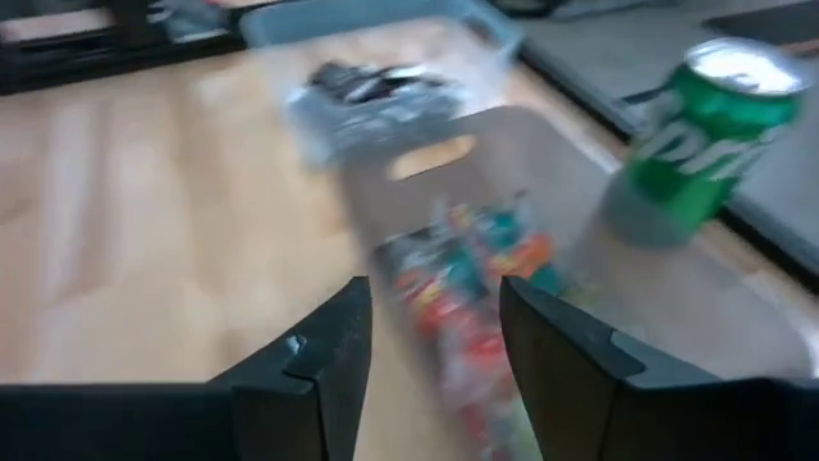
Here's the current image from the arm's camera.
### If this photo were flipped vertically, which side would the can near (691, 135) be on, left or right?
Right

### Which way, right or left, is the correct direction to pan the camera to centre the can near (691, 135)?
Right

